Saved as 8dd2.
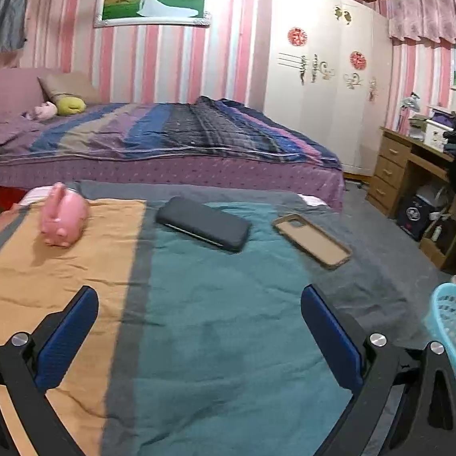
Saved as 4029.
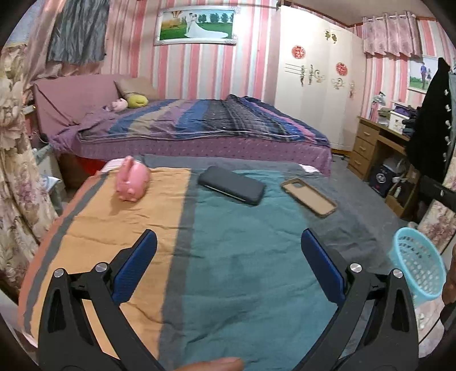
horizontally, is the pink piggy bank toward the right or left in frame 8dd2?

left

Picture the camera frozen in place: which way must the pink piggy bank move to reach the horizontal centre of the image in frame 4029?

right

